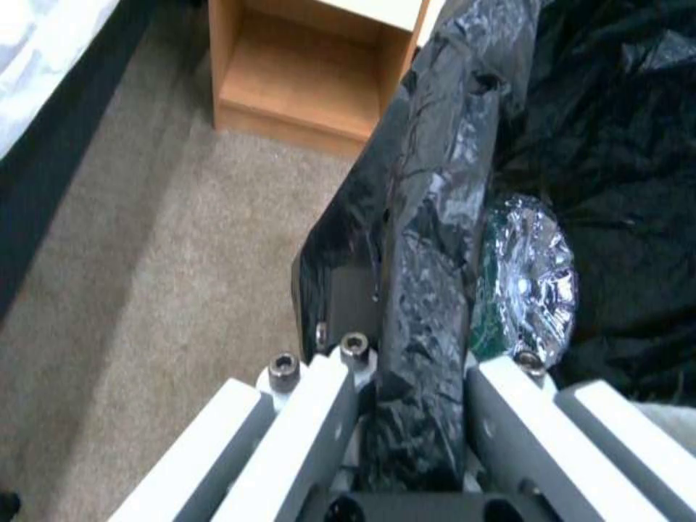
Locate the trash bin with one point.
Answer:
[428,239]

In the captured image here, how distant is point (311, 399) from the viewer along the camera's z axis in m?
0.077

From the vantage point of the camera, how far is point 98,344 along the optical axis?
0.555 meters

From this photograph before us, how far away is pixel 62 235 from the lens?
1.996ft

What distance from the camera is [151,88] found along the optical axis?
0.797 meters

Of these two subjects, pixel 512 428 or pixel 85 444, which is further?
pixel 85 444

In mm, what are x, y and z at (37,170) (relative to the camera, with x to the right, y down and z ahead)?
(-334, -74, 378)

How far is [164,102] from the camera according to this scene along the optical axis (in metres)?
0.790

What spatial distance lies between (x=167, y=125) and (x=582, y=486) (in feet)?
2.846

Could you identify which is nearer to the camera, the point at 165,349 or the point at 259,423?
the point at 259,423

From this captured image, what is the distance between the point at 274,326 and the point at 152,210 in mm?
292

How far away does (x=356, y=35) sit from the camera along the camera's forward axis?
94.8 centimetres

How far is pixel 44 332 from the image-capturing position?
0.542m

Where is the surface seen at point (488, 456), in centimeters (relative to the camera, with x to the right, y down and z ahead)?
(3.4, 3.5, 8.2)

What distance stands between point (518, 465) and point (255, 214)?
705 millimetres

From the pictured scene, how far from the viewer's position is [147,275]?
62.1 cm

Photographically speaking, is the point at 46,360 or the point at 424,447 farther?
the point at 46,360

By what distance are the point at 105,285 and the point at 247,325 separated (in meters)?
0.242
